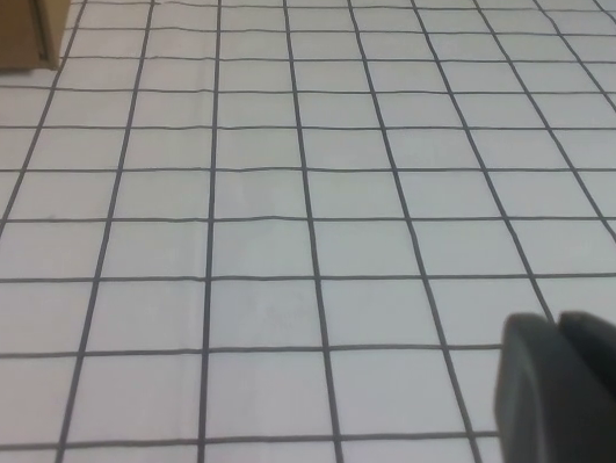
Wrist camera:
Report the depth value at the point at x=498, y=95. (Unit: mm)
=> Looks like 432 millimeters.
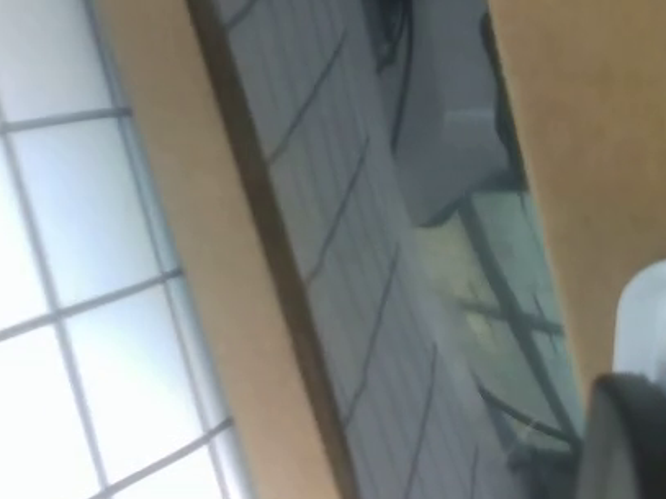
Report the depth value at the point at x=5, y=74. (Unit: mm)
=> Looks like 258 millimeters.
